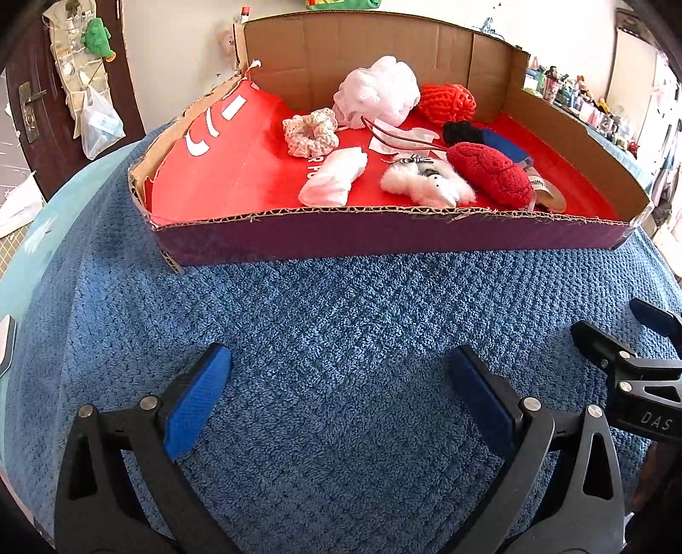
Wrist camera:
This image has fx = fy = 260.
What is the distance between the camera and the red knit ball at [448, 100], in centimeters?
22.2

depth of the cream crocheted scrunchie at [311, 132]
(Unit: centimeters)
19.3

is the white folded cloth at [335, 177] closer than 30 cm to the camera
yep

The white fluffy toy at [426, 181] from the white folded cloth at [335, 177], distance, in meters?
0.054

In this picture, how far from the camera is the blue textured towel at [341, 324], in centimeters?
11.3

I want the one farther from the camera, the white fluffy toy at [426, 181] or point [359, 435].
white fluffy toy at [426, 181]

